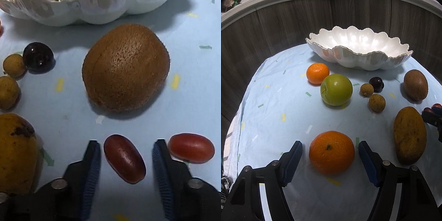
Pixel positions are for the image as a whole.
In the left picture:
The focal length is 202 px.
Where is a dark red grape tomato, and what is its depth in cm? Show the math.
Position in the image: (124, 158)
Edge pixels: (112, 168), (137, 149)
Apparent span = √((137 − 112)² + (168 − 149)²) = 31 px
True span ≈ 1.9 cm
Depth = focal length × true span / apparent span = 202 × 1.9 / 31 = 12.4 cm
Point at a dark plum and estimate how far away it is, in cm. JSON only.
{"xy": [38, 56], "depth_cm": 16.0}
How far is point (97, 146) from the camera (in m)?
0.114
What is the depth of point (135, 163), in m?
0.111
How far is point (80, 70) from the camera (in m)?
0.171
